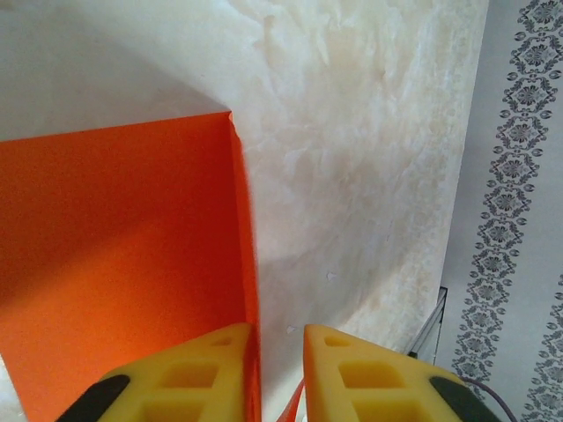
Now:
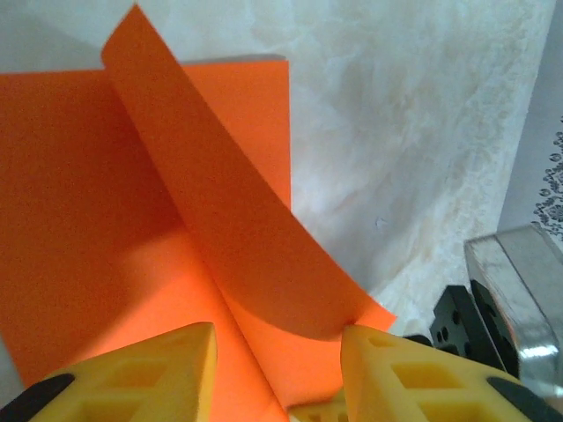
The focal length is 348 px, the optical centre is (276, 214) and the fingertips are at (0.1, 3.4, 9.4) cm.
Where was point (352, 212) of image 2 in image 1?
[306, 268]
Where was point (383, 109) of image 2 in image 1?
[330, 185]
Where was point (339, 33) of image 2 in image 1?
[294, 135]
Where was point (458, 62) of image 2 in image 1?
[392, 144]
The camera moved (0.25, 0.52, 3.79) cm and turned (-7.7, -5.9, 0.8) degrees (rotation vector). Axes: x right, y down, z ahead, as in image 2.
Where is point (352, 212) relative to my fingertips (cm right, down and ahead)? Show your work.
Same point in image 1: (306, 268)
Lens distortion: small, but the shift is too small to rely on once the turn is undone
Depth ≈ 18.2 cm
Right of the camera = (x - centre x) · depth / focal length = (352 - 276) · 18.2 / 348 = 4.0 cm
Down from the camera = (y - centre y) · depth / focal length = (212 - 214) · 18.2 / 348 = -0.1 cm
From the fingertips = (right, down, depth) - fingertips = (4.0, -0.1, 18.2) - (0.1, 3.4, 9.4) = (3.9, -3.5, 8.8) cm
Would the fingertips close on that exact spot? no
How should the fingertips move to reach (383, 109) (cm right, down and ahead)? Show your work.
Same point in image 1: (330, 185)
Lens distortion: small
Without the rotation = (330, 185) rotated by (7.7, 5.9, -0.8) degrees = (368, 135)
Shift in y = 135 - 109 = 26 px
Pixels from centre = 135 - 214 = -79 px
Depth = (focal length · move down - pixels from centre · move ahead) / shift = (348 · 0.52 - (-79) · 3.79) / 26 = (180.96 - (-299.41)) / 26 = 480.37 / 26 = 18.5 cm
Right of the camera = (x - centre x) · depth / focal length = (383 - 276) · 18.5 / 348 = 5.7 cm
Down from the camera = (y - centre y) · depth / focal length = (109 - 214) · 18.5 / 348 = -5.6 cm
From the fingertips = (right, down, depth) - fingertips = (5.7, -5.6, 18.5) - (0.1, 3.4, 9.4) = (5.6, -9.0, 9.1) cm
Would the fingertips close on that exact spot? no
